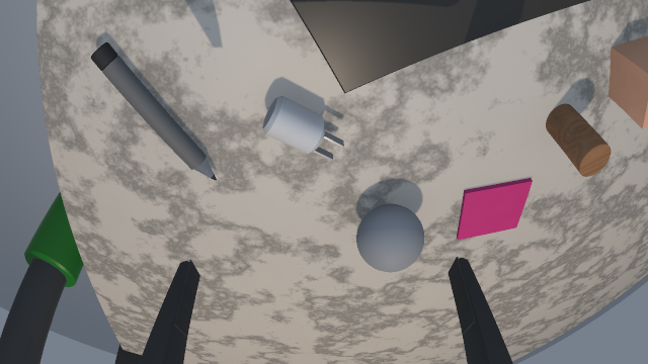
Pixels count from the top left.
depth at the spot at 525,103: 210mm
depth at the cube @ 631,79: 160mm
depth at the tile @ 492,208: 283mm
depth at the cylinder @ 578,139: 184mm
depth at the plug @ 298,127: 193mm
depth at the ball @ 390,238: 239mm
